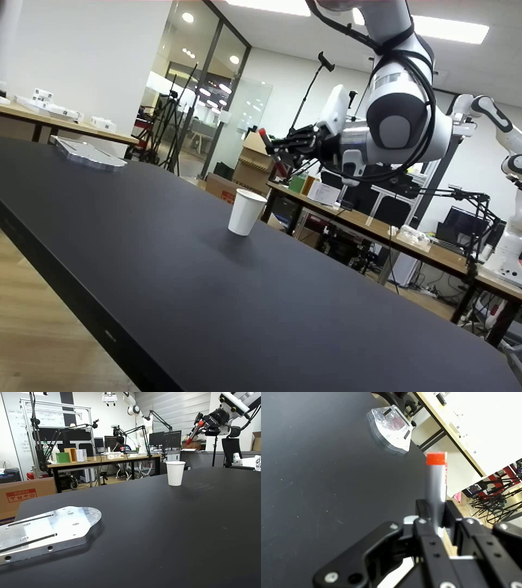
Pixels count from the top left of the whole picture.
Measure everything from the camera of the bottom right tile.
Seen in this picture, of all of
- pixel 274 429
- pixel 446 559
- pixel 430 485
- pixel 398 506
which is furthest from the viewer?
pixel 398 506

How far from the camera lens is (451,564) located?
0.263 ft

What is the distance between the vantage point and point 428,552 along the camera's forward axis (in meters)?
0.090

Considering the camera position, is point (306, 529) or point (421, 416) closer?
point (306, 529)

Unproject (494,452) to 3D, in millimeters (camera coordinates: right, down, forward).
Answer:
(1119, -404, 2124)

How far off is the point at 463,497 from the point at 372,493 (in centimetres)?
301.7

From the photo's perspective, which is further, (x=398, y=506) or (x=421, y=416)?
(x=421, y=416)

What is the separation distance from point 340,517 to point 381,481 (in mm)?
185

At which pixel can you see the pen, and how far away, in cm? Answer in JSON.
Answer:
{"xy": [436, 481], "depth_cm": 15.3}

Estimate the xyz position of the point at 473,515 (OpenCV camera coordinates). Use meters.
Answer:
(1.325, 0.411, 3.166)

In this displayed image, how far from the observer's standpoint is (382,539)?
0.108 meters

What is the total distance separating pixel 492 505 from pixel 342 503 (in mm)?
3340

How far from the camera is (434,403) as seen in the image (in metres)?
1.751

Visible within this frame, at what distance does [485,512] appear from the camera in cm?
333.4

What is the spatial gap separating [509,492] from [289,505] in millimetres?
3414

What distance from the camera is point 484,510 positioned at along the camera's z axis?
3.270 metres

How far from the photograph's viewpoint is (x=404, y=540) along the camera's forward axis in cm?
11.9

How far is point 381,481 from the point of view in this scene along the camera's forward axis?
549 mm
